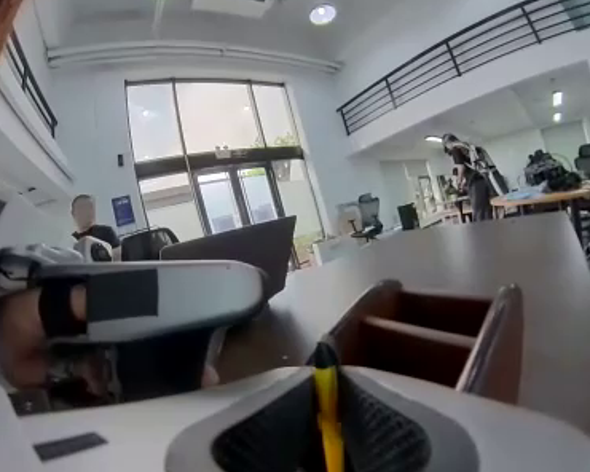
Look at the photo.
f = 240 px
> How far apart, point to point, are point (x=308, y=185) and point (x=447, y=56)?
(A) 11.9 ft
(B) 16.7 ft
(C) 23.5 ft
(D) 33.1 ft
(A) 11.9 ft
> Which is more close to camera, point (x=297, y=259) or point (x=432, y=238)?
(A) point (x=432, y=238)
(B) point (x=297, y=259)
(A) point (x=432, y=238)
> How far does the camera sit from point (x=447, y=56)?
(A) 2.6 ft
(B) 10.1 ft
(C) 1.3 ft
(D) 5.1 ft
(B) 10.1 ft
